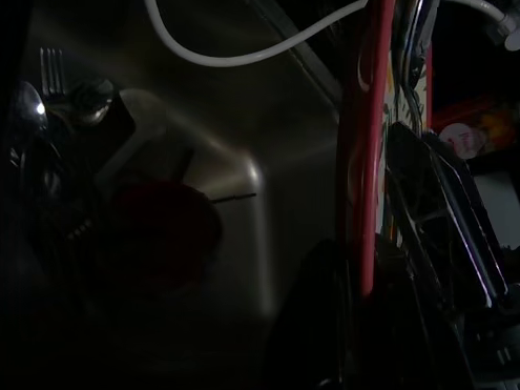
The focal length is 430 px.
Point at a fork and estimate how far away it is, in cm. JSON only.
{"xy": [54, 82], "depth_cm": 40.0}
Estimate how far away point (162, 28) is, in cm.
37.2
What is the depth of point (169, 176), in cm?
51.8
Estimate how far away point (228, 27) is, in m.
0.45
